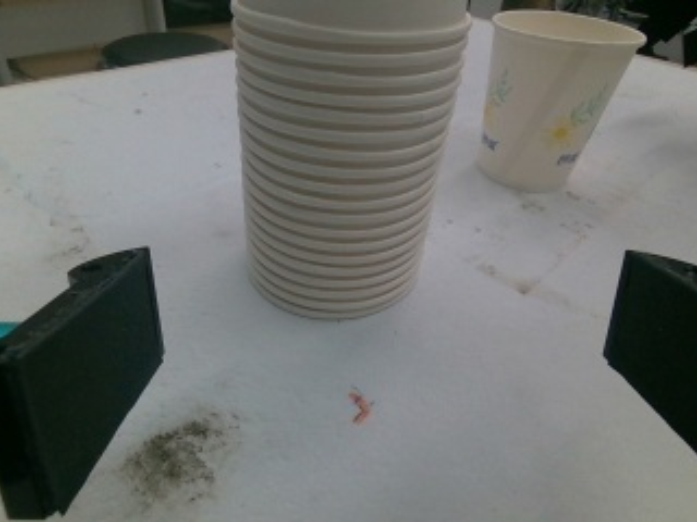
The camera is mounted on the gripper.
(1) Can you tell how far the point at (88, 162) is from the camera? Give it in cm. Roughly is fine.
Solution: The camera is 26 cm from the point at (88, 162).
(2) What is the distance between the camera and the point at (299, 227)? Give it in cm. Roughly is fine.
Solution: Estimated at 16 cm.
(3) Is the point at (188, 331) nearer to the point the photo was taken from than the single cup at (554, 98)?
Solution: Yes.
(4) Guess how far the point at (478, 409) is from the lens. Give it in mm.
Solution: Its depth is about 150 mm.
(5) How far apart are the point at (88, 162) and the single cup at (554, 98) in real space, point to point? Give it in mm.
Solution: Somewhere around 250 mm.
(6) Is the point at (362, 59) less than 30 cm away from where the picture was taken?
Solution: Yes.
